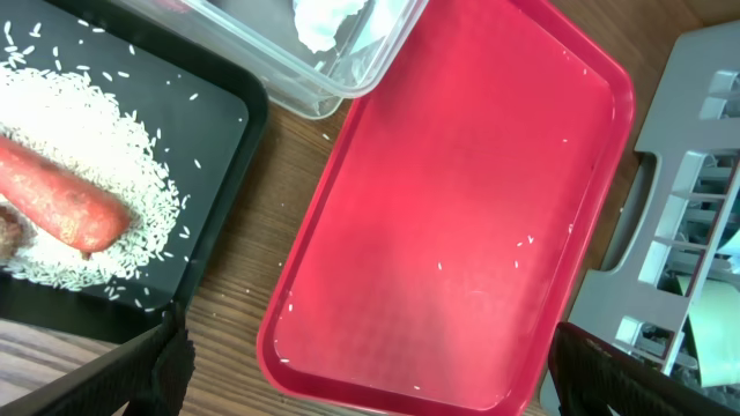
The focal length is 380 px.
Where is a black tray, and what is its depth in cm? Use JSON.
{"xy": [220, 116], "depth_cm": 26.9}
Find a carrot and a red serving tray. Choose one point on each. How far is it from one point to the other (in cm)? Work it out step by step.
Carrot: pixel (58, 202), depth ≈ 21.2 cm
Red serving tray: pixel (464, 231), depth ≈ 35.8 cm
Gap in the image plane ≈ 26.8 cm
Depth gap = 35.8 − 21.2 = 14.6 cm
Total distance = √(gap in the image plane² + depth gap²) = √(26.8² + 14.6²) = 30.5 cm
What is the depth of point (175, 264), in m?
0.267
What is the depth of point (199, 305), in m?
0.279
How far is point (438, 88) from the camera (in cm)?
33.4
